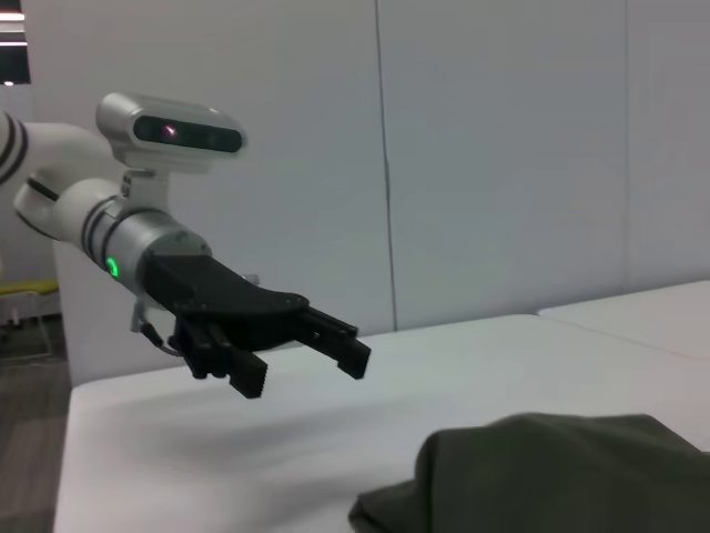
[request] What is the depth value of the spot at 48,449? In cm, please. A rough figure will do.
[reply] The depth is 252 cm.
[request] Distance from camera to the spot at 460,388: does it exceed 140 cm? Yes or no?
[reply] No.
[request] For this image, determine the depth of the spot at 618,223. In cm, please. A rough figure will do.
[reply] 102 cm, roughly.
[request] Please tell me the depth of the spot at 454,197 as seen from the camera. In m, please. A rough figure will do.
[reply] Its depth is about 0.91 m.
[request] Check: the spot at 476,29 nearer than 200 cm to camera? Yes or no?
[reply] Yes.
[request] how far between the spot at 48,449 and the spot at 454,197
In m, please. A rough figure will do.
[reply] Around 2.21 m.
